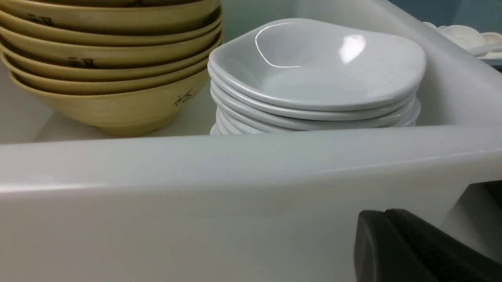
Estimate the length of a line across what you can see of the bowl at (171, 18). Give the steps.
Real span ≈ 14.6 cm
Edge pixels: (20, 17), (208, 17)
Span in pixels = 208 - 20 = 188 px
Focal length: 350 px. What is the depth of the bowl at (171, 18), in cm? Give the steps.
Distance from the camera = focal length * real span / span in pixels = 350 * 14.6 / 188 = 27.2 cm
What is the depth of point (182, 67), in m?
0.318
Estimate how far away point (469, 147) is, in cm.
14.6
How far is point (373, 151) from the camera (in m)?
0.142
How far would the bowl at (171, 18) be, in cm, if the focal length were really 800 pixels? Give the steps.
Distance from the camera = focal length * real span / span in pixels = 800 * 14.6 / 188 = 62.1 cm
